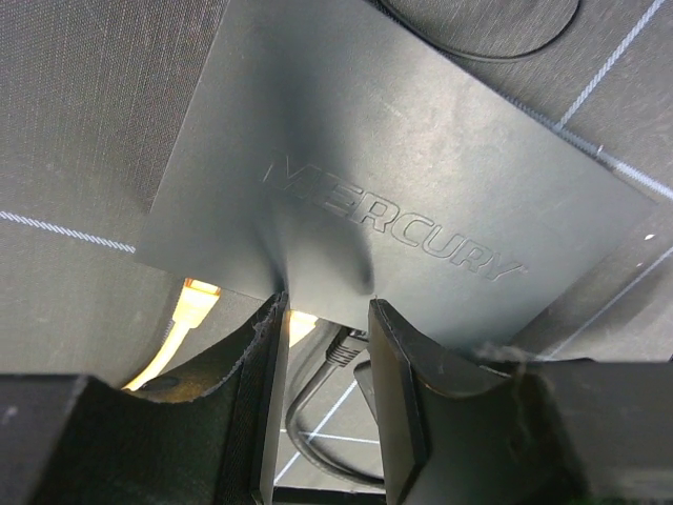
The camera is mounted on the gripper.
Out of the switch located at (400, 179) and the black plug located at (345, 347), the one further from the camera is the black plug.
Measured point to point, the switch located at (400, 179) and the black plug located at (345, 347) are 9.2 centimeters apart.
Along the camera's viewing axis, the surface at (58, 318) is 17.5 centimeters out.
